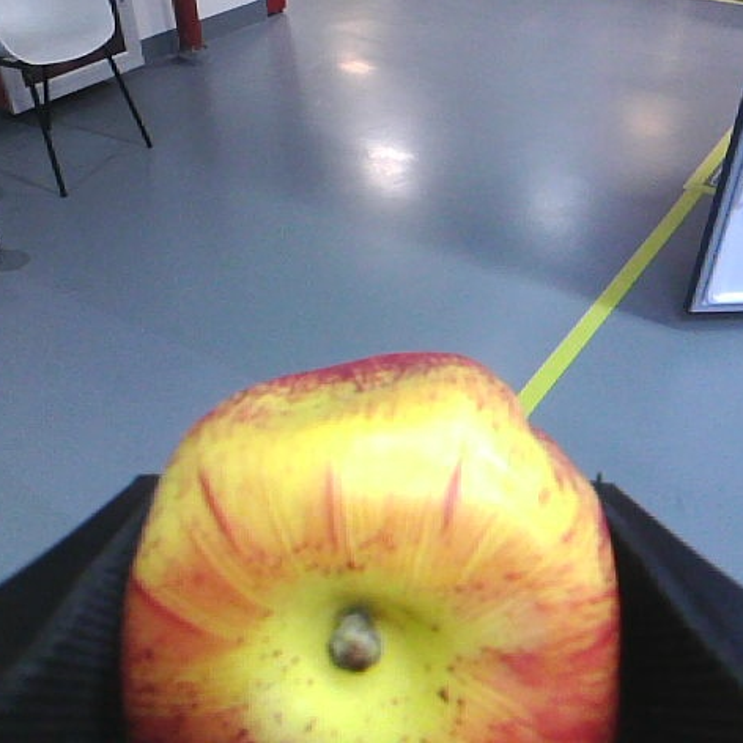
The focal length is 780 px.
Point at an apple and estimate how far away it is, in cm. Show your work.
Position in the image: (372, 562)
Edges: (139, 547), (609, 547)
Size in pixels = 609 − 139 = 470 px
Actual size ≈ 5.7 cm
Depth = focal length × actual size / size in pixels = 780 × 5.7 / 470 = 9.5 cm
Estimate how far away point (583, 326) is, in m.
2.092
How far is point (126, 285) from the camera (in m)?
2.306
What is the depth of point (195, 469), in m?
0.094
